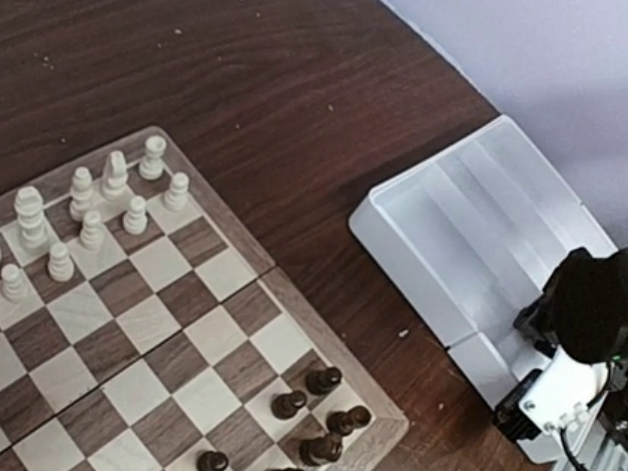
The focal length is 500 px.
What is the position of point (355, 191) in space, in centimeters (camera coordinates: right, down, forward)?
(3.7, -3.9, 44.2)

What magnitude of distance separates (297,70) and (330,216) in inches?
7.02

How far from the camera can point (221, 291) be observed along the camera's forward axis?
31.5 cm

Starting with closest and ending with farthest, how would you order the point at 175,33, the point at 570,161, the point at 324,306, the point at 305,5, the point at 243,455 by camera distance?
the point at 243,455, the point at 324,306, the point at 175,33, the point at 305,5, the point at 570,161

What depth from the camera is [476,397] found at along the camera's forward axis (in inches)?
14.92

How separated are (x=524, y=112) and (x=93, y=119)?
0.564 metres

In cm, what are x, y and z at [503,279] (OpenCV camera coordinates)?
(17.7, 4.0, 44.7)

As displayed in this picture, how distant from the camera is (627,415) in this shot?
408mm

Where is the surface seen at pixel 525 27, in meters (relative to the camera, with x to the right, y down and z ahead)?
(0.287, -0.283, 0.603)

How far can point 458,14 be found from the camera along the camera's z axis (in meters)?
0.659

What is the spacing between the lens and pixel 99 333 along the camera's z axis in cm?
26.9

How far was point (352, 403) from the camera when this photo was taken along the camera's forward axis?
31.0 cm

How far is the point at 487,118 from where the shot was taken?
1.966ft

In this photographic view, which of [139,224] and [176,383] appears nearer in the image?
[176,383]

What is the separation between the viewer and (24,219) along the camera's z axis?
0.253 meters

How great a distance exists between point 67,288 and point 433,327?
0.893ft

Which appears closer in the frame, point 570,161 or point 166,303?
point 166,303

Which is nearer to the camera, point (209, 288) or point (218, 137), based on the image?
point (209, 288)

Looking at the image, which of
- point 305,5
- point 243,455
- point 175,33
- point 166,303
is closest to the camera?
point 243,455

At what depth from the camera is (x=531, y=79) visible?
24.92 inches

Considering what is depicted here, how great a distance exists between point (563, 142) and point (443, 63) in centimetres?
20.1

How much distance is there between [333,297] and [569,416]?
19.6 centimetres

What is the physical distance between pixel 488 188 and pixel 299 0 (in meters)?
0.322
